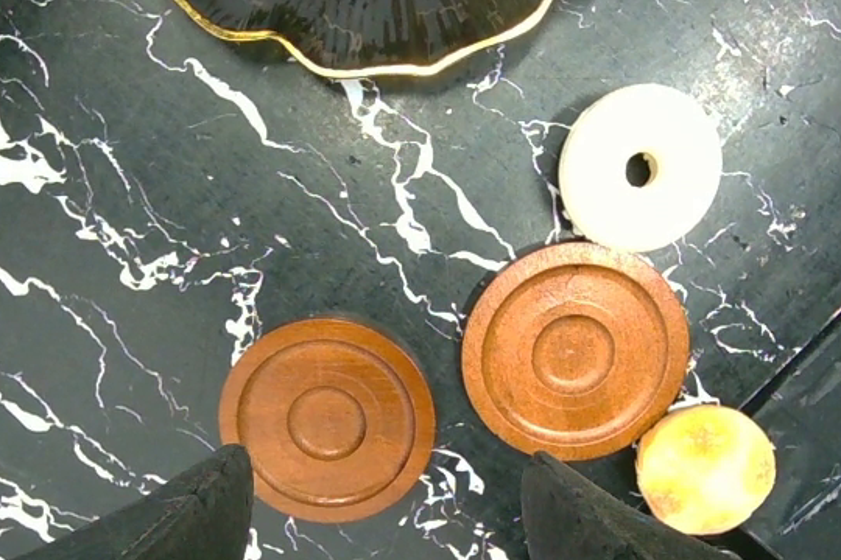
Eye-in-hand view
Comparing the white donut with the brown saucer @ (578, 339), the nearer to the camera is the white donut.
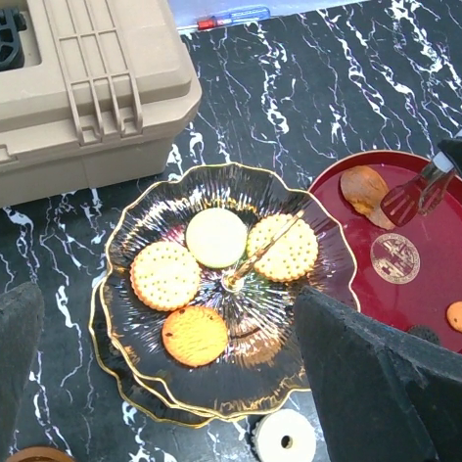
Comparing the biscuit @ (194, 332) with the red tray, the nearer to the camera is the biscuit.
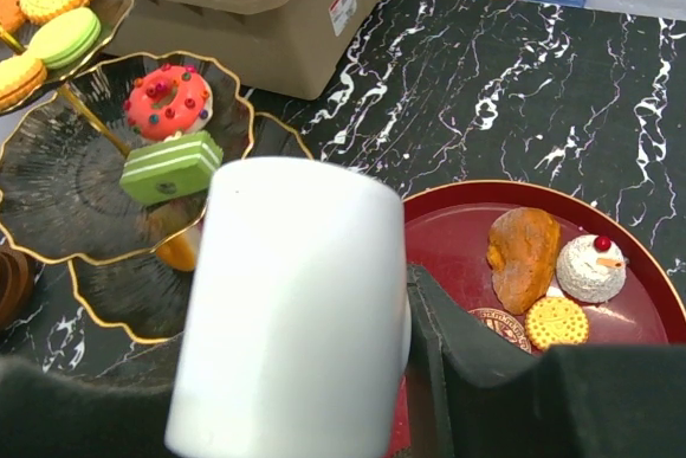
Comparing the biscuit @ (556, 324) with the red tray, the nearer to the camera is the biscuit.
